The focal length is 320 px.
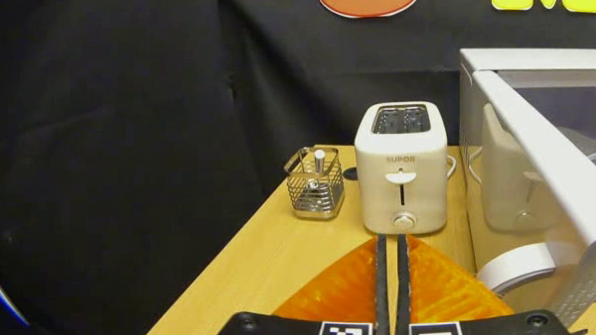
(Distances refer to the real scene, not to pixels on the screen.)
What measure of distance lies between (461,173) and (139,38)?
715mm

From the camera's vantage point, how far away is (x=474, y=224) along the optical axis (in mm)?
329

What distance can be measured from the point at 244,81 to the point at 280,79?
92 mm

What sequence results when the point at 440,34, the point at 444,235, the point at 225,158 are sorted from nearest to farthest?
1. the point at 444,235
2. the point at 440,34
3. the point at 225,158

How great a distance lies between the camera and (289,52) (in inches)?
27.48

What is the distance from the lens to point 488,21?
0.539 metres

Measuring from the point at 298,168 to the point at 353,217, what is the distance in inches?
4.48

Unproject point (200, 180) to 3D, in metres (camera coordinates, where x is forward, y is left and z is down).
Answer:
(0.759, 0.243, 0.045)

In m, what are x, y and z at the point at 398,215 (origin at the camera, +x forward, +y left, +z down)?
(0.384, -0.123, 0.072)

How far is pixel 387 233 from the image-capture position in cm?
40.8

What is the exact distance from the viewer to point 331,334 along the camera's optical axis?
0.076 metres

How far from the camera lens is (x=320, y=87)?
71.9 centimetres

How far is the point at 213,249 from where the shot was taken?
2.688ft

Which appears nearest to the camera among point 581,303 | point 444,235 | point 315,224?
point 581,303

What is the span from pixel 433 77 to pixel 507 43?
204mm

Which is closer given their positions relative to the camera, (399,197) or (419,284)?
(419,284)

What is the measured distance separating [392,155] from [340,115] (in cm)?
40.9

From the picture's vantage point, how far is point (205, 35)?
26.34 inches

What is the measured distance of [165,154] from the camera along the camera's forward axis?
687 millimetres

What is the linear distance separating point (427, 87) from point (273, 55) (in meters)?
0.378

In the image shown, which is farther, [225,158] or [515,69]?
[225,158]

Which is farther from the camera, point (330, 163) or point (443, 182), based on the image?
point (330, 163)

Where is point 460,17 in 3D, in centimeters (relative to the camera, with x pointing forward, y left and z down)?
(55.8, -34.7, -37.8)
